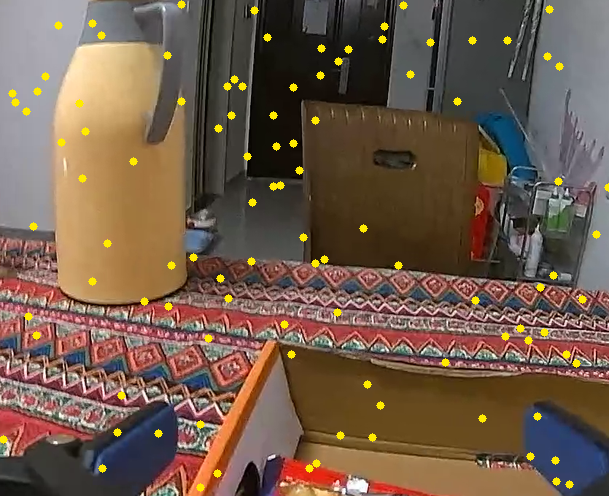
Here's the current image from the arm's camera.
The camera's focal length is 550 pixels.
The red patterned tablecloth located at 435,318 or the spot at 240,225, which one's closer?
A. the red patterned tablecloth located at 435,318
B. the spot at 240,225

A. the red patterned tablecloth located at 435,318

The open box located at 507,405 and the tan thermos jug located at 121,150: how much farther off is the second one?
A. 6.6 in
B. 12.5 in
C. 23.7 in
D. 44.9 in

A. 6.6 in

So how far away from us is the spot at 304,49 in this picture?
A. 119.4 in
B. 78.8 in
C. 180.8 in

C. 180.8 in

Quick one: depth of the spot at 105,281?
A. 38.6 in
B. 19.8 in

B. 19.8 in

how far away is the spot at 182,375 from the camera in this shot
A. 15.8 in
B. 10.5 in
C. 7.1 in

A. 15.8 in

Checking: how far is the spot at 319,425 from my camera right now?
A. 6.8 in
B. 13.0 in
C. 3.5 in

B. 13.0 in

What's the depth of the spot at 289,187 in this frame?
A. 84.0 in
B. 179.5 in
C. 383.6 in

B. 179.5 in

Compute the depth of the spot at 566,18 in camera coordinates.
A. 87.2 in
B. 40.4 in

A. 87.2 in

